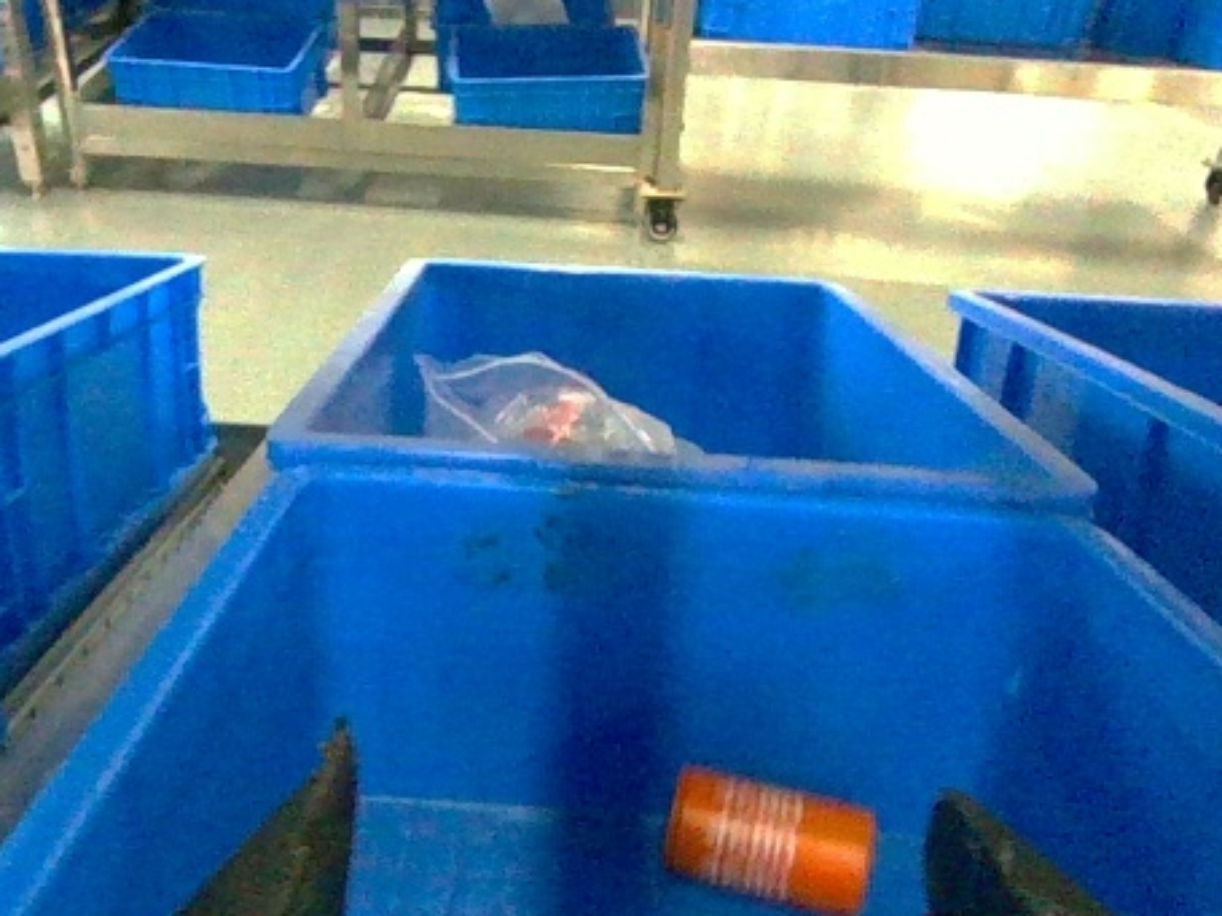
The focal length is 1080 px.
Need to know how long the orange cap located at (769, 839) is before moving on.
7.6 centimeters

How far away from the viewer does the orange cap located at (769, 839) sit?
41.0 centimeters

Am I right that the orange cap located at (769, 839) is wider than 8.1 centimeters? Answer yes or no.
no

